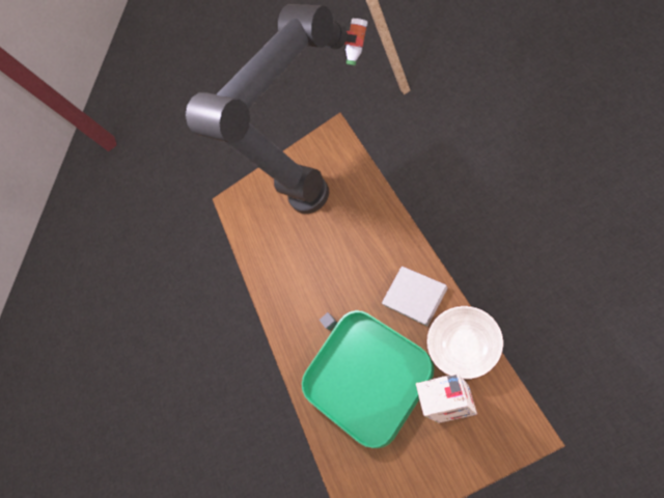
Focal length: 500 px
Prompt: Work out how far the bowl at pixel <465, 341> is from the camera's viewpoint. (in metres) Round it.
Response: It's about 1.3 meters away.

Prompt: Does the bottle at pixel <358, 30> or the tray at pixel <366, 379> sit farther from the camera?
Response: The bottle is farther.

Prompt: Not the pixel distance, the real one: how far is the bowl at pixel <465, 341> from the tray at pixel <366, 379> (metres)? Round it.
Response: My estimate is 0.3 meters.

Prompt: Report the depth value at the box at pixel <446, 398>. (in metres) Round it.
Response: Its depth is about 1.1 meters.

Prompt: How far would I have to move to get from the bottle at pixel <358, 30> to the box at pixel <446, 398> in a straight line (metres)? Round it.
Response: About 1.1 meters apart.

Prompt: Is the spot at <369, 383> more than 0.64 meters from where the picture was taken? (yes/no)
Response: yes

